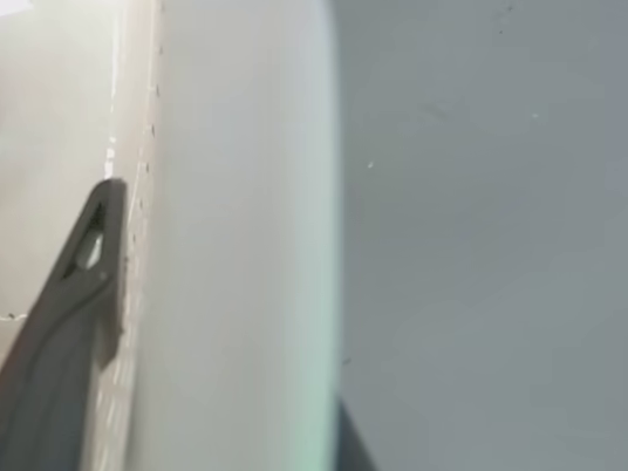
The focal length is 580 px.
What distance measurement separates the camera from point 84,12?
0.20 metres

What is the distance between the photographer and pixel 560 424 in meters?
0.26

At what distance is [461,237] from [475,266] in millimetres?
12

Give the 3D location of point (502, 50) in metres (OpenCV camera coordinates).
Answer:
(0.058, -0.060, 0.201)

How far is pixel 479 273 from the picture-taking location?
23.0 centimetres

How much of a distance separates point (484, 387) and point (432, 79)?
118mm

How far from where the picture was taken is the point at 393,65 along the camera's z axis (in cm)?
19.8

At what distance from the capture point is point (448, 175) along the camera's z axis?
0.705ft

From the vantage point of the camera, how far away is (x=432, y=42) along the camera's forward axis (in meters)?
0.20

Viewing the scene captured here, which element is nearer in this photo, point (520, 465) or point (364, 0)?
point (364, 0)

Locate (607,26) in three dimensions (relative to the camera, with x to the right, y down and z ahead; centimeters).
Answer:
(8.9, -6.6, 20.3)

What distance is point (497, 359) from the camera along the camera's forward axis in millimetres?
243

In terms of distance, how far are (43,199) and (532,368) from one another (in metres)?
0.19

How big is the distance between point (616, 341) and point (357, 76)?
135mm

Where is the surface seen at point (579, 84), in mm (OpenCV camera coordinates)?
(82, -49, 209)

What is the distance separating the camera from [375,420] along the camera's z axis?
0.811 feet

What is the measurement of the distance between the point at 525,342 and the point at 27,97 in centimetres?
20.4

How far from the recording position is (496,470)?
0.26 meters

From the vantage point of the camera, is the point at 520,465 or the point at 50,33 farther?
the point at 520,465

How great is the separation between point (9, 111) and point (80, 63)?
0.03 meters
